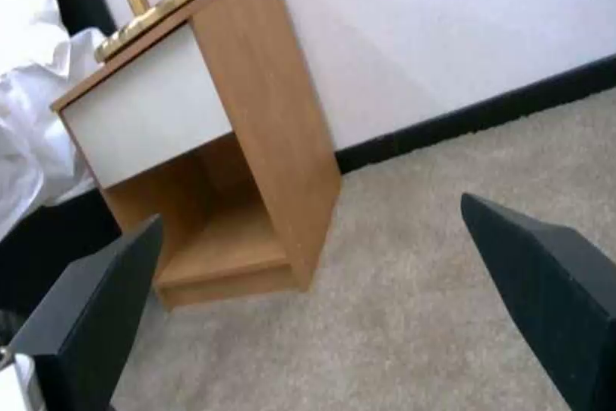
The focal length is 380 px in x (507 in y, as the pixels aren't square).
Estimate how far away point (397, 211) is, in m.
0.738
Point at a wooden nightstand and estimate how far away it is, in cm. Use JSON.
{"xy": [261, 100], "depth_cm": 68.2}
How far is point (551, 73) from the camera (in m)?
0.709
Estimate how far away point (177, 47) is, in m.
0.580
